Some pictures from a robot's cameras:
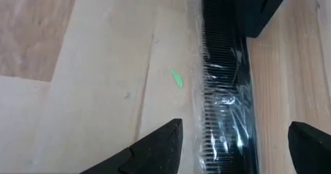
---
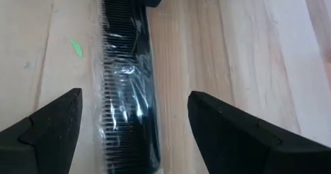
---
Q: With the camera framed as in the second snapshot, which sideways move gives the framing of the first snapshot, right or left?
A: left
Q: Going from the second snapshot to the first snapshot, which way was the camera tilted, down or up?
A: up
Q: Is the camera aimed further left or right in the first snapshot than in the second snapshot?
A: left
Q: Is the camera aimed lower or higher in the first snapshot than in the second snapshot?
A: higher
